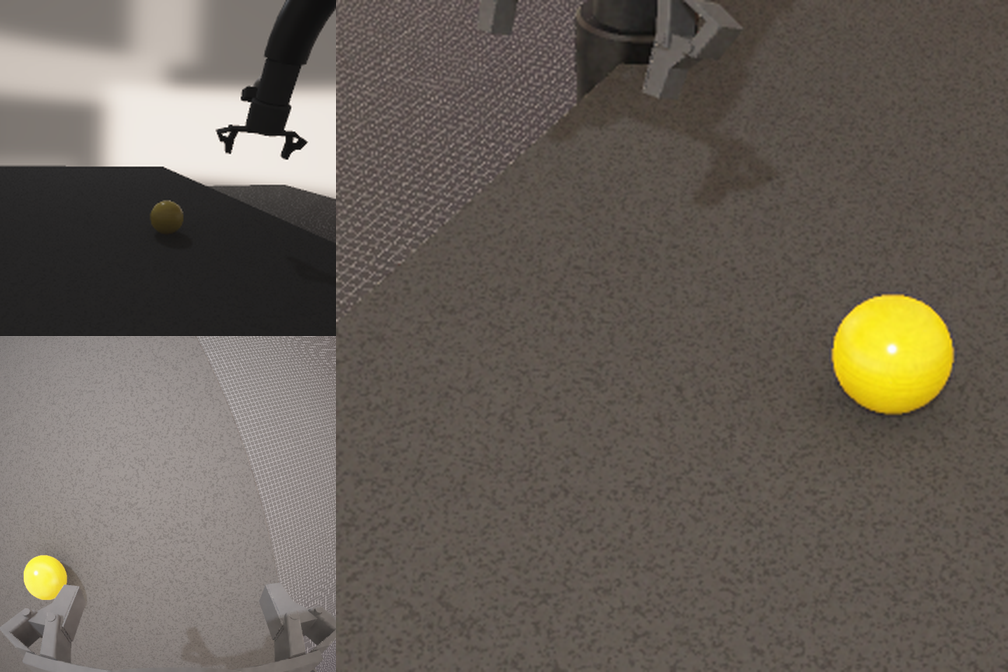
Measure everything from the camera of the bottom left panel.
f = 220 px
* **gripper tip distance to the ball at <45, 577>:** 7 inches
